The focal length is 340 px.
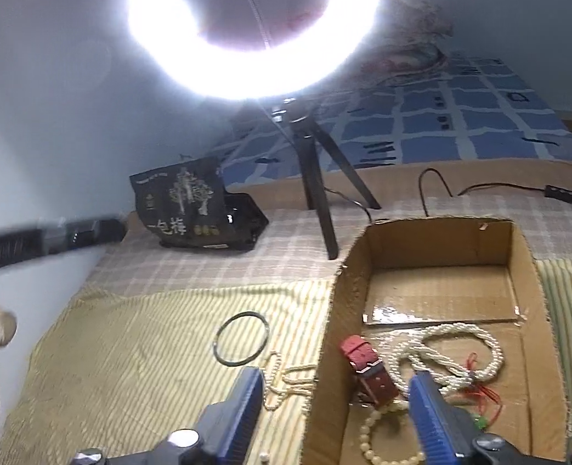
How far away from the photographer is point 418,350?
26.9 cm

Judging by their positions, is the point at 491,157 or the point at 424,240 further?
the point at 491,157

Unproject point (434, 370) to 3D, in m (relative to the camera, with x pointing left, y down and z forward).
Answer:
(-0.127, 0.117, 0.253)

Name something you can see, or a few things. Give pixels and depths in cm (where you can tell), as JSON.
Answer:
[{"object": "black ring", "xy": [242, 337]}, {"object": "tripod", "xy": [307, 156], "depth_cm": 40.6}, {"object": "red watch strap", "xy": [366, 365], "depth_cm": 22.7}, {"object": "cream bead bracelet", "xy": [387, 440]}, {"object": "long white pearl necklace", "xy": [449, 349]}]

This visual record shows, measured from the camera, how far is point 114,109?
0.742m

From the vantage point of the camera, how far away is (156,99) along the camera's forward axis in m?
0.874

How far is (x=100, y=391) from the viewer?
1.258 ft

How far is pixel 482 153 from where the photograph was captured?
53.4 cm

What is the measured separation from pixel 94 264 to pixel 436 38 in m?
1.123

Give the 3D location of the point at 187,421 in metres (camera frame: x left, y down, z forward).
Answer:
(0.110, 0.191, 0.304)

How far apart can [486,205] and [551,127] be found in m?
0.404

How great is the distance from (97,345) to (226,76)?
1.407 feet

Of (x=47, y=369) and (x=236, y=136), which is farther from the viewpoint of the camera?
(x=236, y=136)

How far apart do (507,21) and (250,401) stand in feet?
5.509

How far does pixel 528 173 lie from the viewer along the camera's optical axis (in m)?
0.427

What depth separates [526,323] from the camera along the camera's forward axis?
23.2 cm

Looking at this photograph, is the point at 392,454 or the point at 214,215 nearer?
the point at 392,454

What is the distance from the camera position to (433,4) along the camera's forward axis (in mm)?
817
